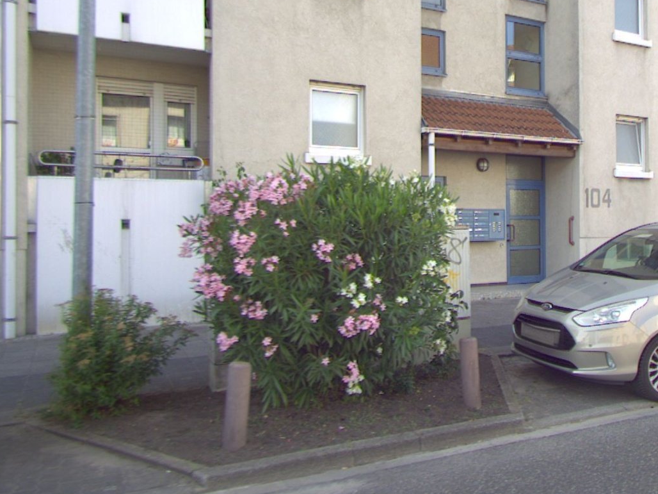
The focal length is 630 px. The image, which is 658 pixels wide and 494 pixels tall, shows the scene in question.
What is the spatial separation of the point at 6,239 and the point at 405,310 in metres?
5.79

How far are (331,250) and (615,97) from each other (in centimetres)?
1013

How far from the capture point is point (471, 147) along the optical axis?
36.9ft

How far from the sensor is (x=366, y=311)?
4.74m

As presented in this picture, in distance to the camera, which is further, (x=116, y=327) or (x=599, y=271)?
(x=599, y=271)

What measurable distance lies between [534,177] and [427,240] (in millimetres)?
8720

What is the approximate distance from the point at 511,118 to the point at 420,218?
7.41m

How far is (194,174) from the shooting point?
32.5 feet

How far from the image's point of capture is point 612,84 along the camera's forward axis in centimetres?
1234

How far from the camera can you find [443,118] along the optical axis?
36.6 ft

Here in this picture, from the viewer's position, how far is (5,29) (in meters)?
8.59

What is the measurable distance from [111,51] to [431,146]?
519cm

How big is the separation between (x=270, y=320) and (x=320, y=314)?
559 mm

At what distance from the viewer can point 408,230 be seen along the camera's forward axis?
17.6ft

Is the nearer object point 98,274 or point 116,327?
point 116,327

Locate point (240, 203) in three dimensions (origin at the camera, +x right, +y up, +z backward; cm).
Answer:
(-63, 31, -481)

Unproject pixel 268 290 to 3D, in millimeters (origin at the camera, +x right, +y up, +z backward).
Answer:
(-420, -301, -4767)

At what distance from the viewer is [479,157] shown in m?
12.3

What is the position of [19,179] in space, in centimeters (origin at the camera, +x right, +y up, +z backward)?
(-387, 85, -881)

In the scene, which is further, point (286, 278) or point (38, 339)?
point (38, 339)

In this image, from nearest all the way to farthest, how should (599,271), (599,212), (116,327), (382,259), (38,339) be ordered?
(382,259), (116,327), (599,271), (38,339), (599,212)

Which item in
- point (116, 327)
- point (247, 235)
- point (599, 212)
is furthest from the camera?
point (599, 212)

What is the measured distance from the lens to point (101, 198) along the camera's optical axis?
29.9 ft
